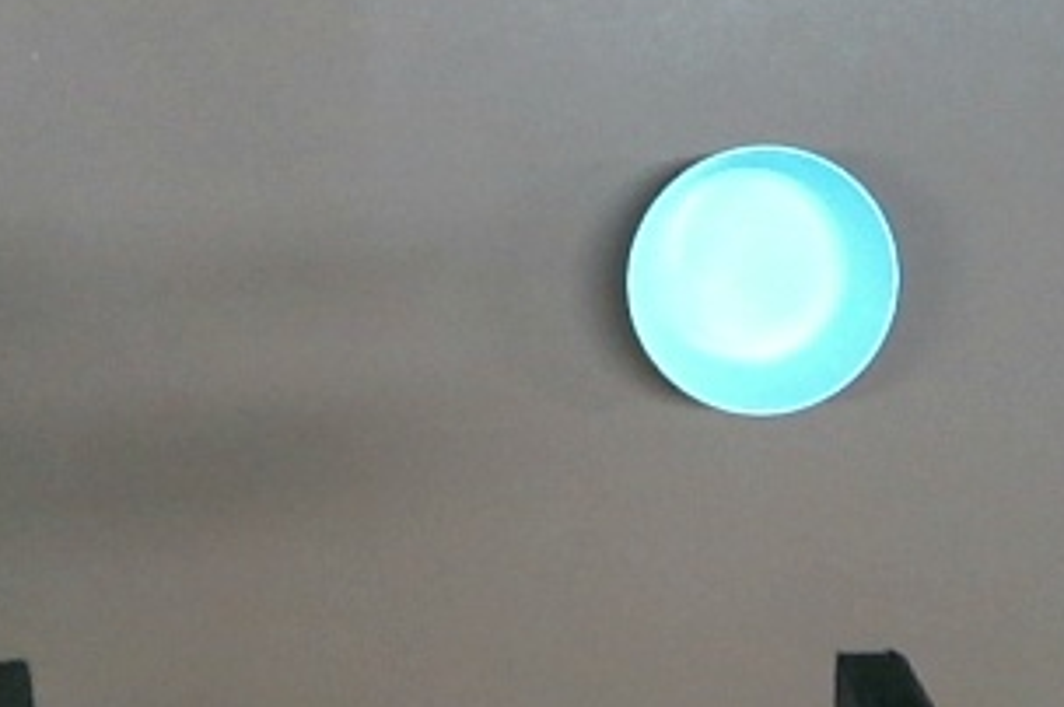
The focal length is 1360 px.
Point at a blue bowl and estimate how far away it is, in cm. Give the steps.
Location: (764, 267)
Endpoints: (628, 281), (897, 281)
Apparent size = 897 - 628 = 269 px
True size: about 12.1 cm
Depth = focal length * true size / apparent size = 1360 * 12.1 / 269 = 61.2 cm
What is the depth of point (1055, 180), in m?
0.638
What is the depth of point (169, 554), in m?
0.656
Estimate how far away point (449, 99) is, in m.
0.633
